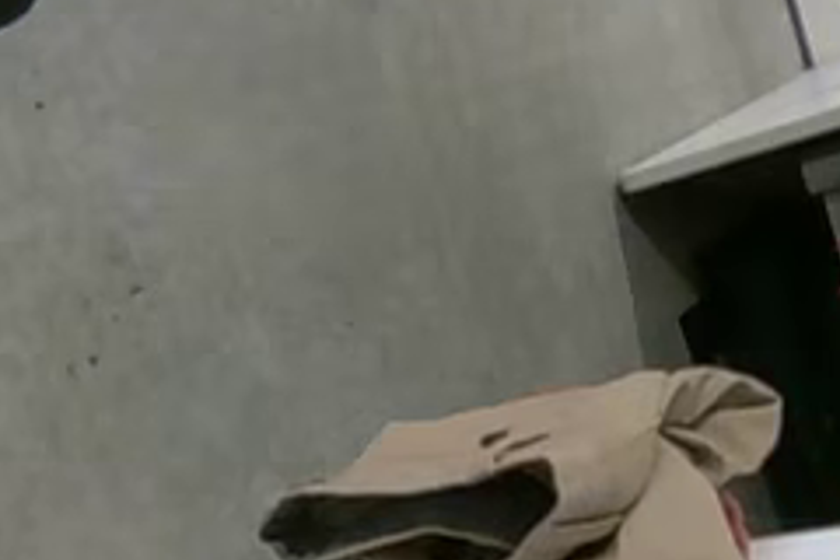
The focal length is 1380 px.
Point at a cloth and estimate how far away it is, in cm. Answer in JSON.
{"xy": [470, 502], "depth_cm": 60.1}
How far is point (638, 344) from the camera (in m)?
1.744
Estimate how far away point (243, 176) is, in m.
1.128
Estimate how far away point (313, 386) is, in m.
1.158
